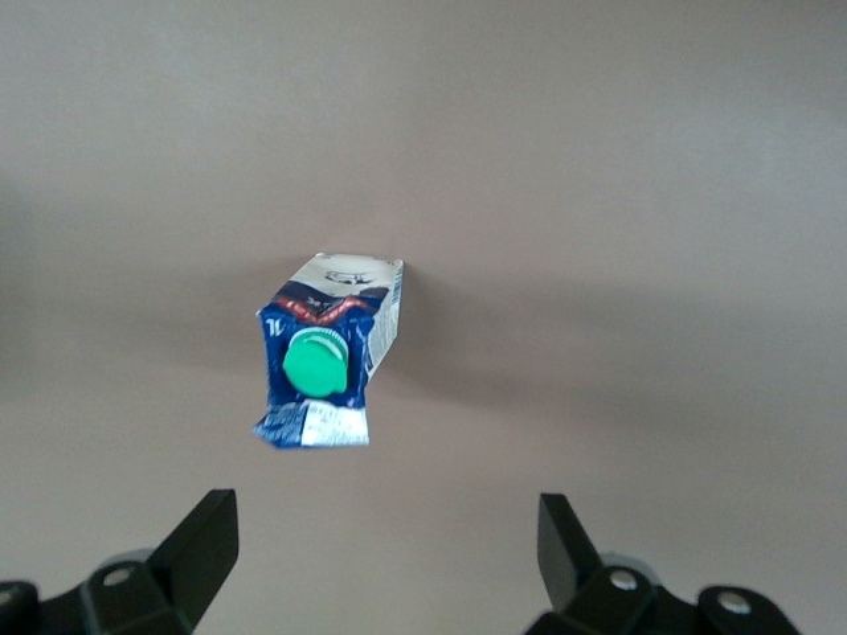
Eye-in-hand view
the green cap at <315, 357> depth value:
10.0 inches.
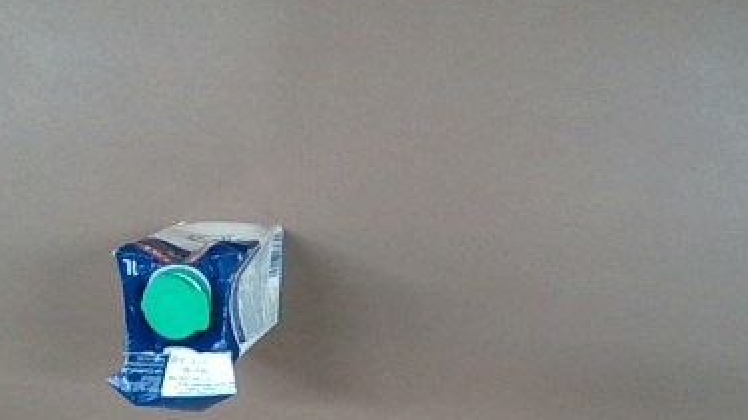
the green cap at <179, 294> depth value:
14.3 inches.
